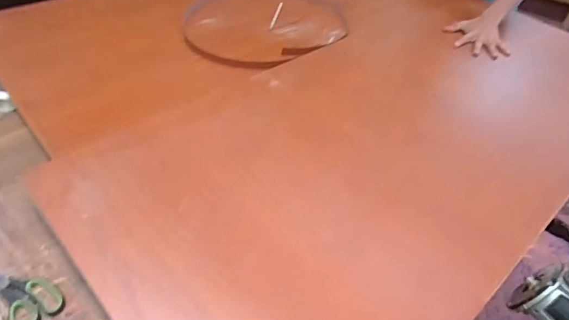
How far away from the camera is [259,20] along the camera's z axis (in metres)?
1.161

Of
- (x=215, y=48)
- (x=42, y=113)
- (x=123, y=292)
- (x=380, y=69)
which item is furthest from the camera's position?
(x=215, y=48)

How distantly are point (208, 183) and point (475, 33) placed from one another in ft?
2.806

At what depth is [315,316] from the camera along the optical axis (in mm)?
541

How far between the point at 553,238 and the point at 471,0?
108.3 cm

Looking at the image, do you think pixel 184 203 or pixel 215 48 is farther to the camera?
pixel 215 48

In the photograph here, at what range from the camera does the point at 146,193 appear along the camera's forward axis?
650mm

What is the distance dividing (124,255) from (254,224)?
19.4 cm

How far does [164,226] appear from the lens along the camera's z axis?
23.71 inches

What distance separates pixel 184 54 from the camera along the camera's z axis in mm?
997

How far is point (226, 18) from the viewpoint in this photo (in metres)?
1.175

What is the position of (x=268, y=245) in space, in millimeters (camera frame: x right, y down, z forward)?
(-24, 131, 614)

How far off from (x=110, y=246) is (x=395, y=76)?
660 millimetres

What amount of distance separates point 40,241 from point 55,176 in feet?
0.356

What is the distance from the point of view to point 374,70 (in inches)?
35.62

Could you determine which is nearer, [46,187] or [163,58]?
[46,187]

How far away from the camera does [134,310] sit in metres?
0.499

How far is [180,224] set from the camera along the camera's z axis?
1.999 feet

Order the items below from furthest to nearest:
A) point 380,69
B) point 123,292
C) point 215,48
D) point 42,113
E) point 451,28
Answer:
point 451,28 > point 215,48 > point 380,69 > point 42,113 > point 123,292

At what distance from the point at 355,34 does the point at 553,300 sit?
32.74 inches

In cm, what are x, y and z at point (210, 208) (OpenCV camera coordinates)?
(-11.8, 7.8, 64.1)

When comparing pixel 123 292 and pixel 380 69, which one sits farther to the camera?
pixel 380 69

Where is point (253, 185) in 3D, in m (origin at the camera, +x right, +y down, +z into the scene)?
(-0.054, 0.046, 0.696)
